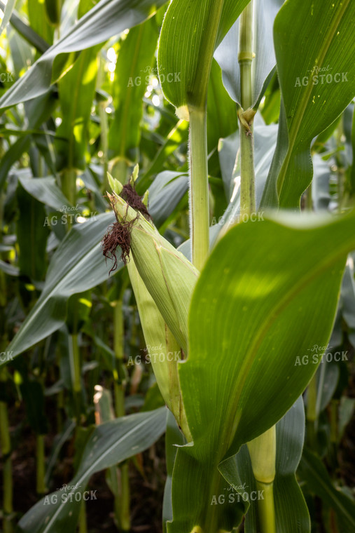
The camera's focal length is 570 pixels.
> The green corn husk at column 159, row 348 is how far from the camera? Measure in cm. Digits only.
53.6
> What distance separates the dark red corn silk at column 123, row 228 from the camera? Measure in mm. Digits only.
512
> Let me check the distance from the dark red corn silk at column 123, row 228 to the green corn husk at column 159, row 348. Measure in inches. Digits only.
4.6
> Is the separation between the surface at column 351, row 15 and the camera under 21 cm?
No
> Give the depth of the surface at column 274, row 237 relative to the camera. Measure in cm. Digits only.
38.4
